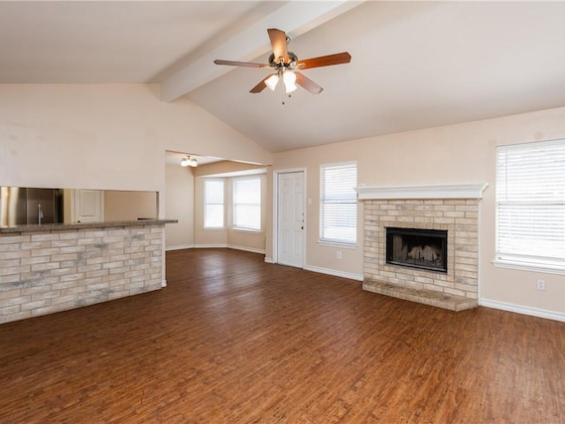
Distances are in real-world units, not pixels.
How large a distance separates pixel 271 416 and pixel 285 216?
4982 mm

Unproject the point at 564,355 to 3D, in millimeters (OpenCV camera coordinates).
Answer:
(2619, 1335, 2704)

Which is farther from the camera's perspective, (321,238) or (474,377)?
(321,238)

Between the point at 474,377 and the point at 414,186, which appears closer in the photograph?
the point at 474,377

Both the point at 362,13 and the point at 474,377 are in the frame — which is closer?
the point at 474,377

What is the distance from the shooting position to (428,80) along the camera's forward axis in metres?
3.57

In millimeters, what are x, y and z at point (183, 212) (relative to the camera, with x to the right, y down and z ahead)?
(-2986, 26, 9046)

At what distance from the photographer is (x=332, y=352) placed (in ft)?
9.16

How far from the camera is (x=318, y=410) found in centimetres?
200

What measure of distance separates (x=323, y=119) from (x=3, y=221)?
456cm

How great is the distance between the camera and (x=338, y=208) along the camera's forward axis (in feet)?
19.1

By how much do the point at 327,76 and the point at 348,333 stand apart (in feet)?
10.4

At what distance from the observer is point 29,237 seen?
3744 mm

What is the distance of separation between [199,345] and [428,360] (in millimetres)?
2144

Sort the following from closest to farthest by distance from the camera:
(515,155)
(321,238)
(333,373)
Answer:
(333,373), (515,155), (321,238)

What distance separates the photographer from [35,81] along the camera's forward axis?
3715 mm

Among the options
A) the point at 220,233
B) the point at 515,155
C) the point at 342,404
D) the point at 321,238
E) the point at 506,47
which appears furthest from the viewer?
the point at 220,233

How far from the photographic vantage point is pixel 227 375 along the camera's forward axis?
2419mm

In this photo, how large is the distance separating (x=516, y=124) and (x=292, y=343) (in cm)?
394

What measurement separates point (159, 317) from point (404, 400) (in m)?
2.86

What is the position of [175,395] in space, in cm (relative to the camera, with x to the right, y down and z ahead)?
(-77, 133, 217)

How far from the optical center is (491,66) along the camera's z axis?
3147 mm

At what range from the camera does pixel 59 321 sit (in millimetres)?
3591
